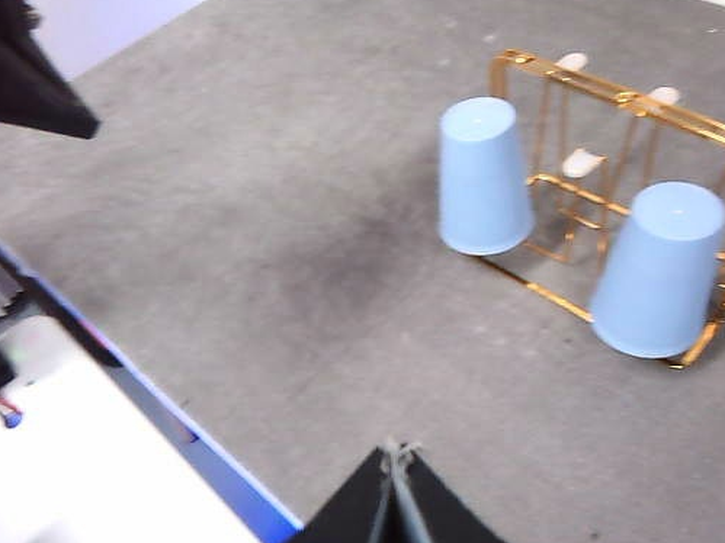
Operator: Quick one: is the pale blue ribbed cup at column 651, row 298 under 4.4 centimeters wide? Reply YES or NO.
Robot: NO.
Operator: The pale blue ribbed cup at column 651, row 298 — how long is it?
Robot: 12.7 centimeters.
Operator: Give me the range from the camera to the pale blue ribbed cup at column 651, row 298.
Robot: 44.8 centimeters.
